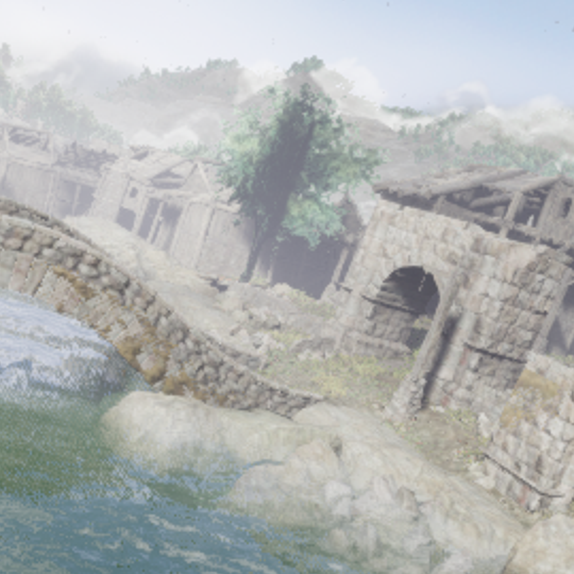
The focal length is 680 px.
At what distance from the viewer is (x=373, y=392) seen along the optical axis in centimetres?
2357

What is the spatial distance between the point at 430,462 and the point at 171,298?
16.6m

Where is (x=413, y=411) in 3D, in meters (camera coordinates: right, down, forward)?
(4.03, 4.07, 21.82)

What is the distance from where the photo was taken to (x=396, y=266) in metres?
26.4

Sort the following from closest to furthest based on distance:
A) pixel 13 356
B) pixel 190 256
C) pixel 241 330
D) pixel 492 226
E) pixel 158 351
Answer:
1. pixel 158 351
2. pixel 13 356
3. pixel 241 330
4. pixel 492 226
5. pixel 190 256

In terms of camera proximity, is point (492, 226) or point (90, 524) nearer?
point (90, 524)

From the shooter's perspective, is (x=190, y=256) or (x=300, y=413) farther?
(x=190, y=256)

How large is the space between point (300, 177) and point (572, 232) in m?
17.2

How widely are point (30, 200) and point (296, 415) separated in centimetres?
6156

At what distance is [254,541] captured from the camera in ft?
46.3

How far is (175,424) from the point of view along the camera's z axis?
1693 centimetres

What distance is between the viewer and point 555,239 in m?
34.7

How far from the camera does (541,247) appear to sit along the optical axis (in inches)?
900

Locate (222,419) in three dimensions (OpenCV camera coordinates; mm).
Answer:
(-1820, 3726, 18525)

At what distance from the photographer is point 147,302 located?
58.2ft

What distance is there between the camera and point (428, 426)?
69.8 ft

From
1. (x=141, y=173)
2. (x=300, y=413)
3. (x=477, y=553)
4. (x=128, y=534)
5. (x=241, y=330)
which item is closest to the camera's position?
(x=128, y=534)

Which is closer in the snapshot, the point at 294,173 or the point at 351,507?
the point at 351,507

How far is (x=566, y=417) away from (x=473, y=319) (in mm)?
6389

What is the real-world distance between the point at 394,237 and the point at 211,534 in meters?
16.0

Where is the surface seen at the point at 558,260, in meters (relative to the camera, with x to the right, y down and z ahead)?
(9.00, -0.79, 23.25)

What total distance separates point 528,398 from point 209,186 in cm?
3704

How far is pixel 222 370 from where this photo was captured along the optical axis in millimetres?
19462
